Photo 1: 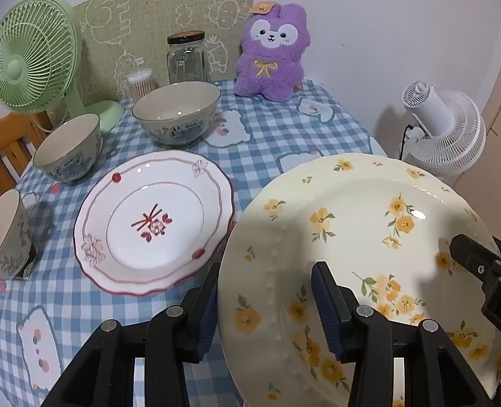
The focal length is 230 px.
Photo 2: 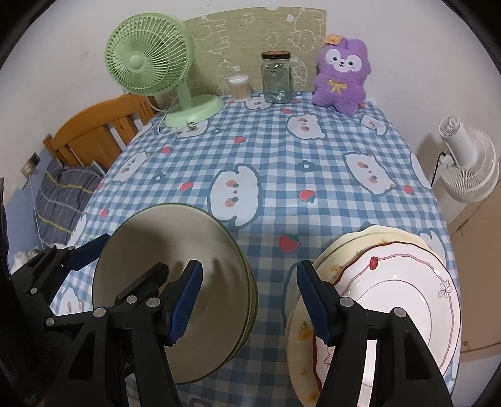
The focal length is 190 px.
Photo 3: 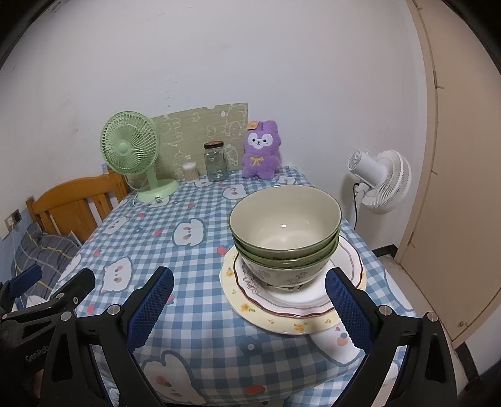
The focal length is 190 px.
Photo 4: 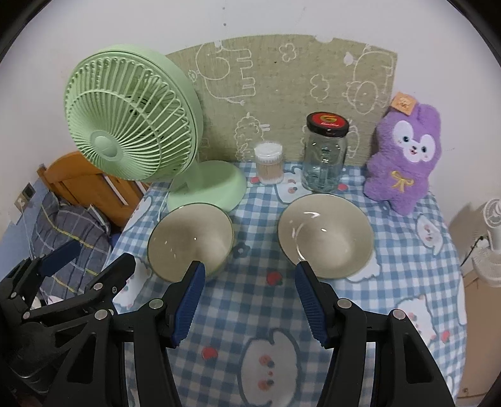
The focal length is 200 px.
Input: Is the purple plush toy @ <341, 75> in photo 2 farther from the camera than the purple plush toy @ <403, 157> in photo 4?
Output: Yep
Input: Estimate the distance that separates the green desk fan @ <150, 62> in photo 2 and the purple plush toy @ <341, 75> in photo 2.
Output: Roughly 41.3 cm
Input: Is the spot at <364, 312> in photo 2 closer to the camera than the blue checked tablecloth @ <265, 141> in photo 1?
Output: Yep
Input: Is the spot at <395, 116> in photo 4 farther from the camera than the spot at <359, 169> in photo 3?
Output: Nope
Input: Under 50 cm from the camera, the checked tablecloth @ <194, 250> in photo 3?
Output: Yep
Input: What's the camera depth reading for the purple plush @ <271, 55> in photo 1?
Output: Roughly 35.7 cm
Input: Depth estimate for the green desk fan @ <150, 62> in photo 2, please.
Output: Roughly 25.0 cm
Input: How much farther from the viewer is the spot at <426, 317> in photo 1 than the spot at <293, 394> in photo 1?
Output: Roughly 3.5 cm
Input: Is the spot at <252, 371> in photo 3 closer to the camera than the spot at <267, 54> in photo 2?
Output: Yep
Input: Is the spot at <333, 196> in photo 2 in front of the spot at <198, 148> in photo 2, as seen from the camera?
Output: Yep
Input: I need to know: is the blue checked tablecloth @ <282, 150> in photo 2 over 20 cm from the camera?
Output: Yep
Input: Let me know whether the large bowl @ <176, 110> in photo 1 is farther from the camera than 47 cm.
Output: Nope
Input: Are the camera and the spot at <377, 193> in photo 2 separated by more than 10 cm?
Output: Yep
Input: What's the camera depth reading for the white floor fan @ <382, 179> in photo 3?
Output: Roughly 62.2 cm
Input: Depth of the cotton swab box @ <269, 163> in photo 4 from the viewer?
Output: Roughly 34.9 cm
